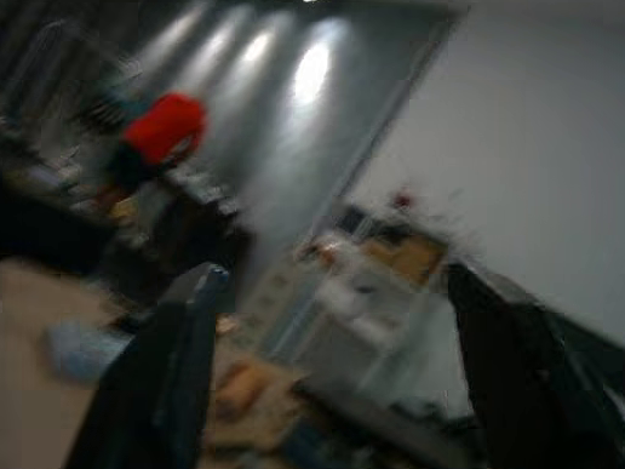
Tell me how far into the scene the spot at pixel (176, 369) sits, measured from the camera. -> roughly 7.2 cm
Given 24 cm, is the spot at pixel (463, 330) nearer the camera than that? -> yes
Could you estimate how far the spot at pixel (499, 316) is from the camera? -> roughly 8.5 cm
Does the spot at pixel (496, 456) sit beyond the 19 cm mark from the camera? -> no
